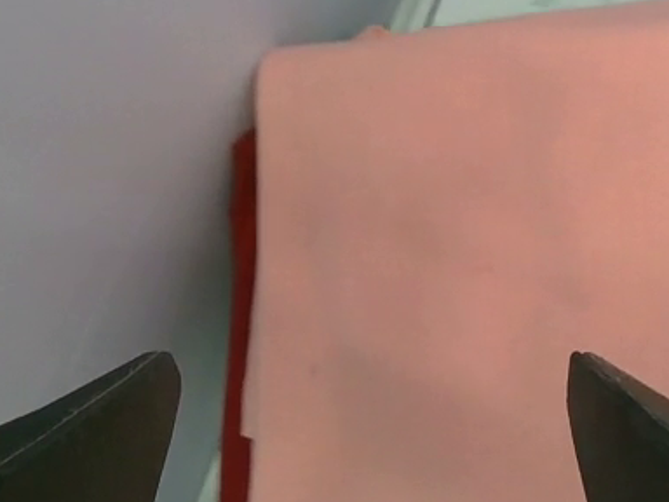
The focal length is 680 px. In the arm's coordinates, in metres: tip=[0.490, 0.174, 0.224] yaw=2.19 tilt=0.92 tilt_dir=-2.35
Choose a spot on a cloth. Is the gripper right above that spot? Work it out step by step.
Cloth: pixel (661, 187)
Where the gripper would land: (448, 337)
Error right in the picture ≈ 0.077 m
Error up in the picture ≈ 0.052 m
Picture right, in the arm's axes = (cos(yaw), sin(yaw)) = (cos(2.19), sin(2.19)) = (-0.580, 0.814)
Picture up, in the arm's axes = (-sin(yaw), cos(yaw)) = (-0.814, -0.580)
Move = error right × picture right + error up × picture up = 0.077 × (-0.580, 0.814) + 0.052 × (-0.814, -0.580) = (-0.087, 0.033) m
Goal = tip + move = (0.490, 0.174) + (-0.087, 0.033) = (0.403, 0.207) m
Length of the move = √((-0.087)² + 0.033²) = 0.093 m
Lined up (within 0.02 m)? 0.093 ≥ 0.02, so no
